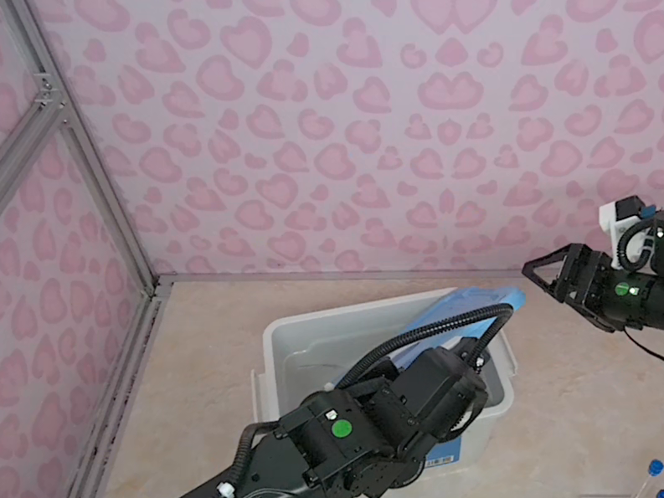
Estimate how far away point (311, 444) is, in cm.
47.4
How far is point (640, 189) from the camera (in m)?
1.134
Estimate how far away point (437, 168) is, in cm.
108.7
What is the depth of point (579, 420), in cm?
102.6
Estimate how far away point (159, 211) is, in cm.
114.6
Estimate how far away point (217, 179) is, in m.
1.100
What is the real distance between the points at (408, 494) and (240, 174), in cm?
61.5
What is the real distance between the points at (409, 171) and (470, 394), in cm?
65.4
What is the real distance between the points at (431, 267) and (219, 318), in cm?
42.4
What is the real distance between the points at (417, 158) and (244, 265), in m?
0.419
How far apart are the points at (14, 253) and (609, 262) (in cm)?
80.8
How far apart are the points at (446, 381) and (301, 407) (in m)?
0.117
